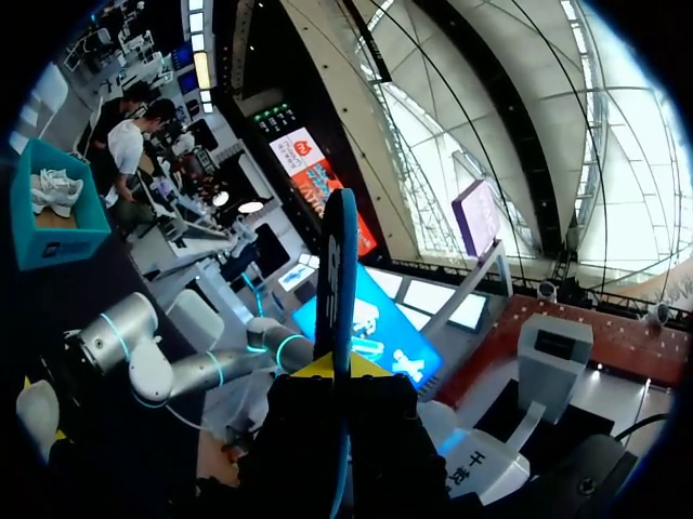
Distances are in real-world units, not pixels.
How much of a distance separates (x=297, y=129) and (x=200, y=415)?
23.203 feet

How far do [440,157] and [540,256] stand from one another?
2859 millimetres

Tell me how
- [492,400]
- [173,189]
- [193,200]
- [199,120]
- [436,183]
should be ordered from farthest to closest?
[199,120] > [436,183] > [193,200] > [173,189] > [492,400]

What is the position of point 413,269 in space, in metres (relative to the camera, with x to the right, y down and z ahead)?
(1.789, 0.132, 5.823)

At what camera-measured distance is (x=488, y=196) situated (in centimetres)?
194.3

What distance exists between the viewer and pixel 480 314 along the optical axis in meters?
2.503

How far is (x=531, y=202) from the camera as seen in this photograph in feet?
9.253

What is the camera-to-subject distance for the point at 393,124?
460.2cm

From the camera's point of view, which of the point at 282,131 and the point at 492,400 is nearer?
the point at 492,400

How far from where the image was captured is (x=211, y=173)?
15.978 feet

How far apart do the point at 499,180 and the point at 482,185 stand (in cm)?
205.9

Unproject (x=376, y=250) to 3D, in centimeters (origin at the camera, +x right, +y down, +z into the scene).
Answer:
(95.2, -43.5, 686.7)

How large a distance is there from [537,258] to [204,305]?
490.0 centimetres

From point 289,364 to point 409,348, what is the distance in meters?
1.314

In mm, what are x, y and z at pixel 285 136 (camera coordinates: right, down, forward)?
(-1730, -3736, 5786)

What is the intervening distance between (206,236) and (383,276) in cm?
367.6

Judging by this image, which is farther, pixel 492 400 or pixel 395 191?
pixel 395 191

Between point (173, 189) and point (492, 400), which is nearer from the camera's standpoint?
point (492, 400)

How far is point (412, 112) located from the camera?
400.7cm

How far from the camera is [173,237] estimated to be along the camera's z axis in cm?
196.7

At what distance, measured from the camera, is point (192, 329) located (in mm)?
1205

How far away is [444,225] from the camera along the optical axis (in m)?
4.952

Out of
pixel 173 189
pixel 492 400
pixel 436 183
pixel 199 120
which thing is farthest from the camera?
pixel 199 120
